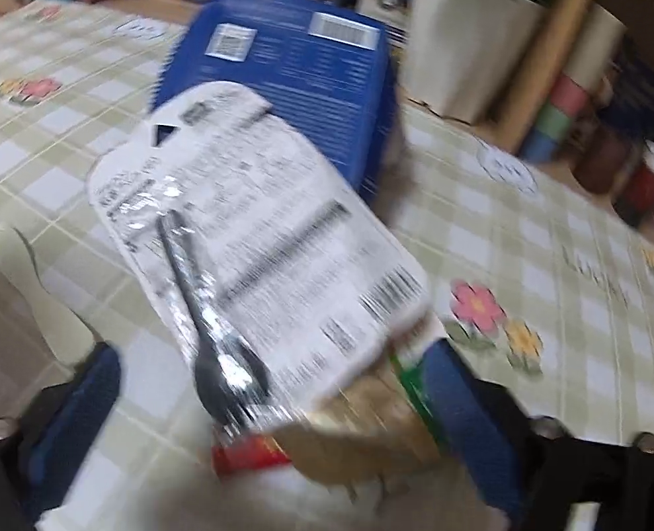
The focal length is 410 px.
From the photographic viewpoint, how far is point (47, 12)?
41.2 centimetres

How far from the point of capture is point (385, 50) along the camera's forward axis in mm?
230

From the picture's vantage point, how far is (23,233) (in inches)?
7.45

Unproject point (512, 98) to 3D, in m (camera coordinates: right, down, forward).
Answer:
(0.243, -0.205, 0.452)

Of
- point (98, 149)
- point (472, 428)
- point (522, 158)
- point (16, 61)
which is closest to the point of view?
point (472, 428)

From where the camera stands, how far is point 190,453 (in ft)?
0.495

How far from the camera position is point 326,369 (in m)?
0.153

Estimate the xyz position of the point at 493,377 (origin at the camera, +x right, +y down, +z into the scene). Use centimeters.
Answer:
(9.8, 6.6, 21.8)

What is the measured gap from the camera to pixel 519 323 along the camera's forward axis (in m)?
0.251

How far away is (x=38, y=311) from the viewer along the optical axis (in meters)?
0.165

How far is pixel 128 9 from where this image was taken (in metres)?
0.542

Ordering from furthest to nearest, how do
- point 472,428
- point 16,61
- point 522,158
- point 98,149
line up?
point 522,158, point 16,61, point 98,149, point 472,428

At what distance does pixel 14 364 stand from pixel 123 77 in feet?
0.969

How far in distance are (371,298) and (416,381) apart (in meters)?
0.038

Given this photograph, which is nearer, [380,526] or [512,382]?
[380,526]

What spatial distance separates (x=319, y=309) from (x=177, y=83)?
0.156 m

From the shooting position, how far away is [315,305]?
164 millimetres

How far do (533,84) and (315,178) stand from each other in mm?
356

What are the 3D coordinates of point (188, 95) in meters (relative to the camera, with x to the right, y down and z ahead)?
(-0.075, -0.094, 0.201)

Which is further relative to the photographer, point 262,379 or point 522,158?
point 522,158

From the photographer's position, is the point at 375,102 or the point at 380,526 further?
the point at 375,102

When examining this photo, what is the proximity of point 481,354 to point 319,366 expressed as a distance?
12.0cm

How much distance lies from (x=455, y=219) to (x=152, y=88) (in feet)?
0.938
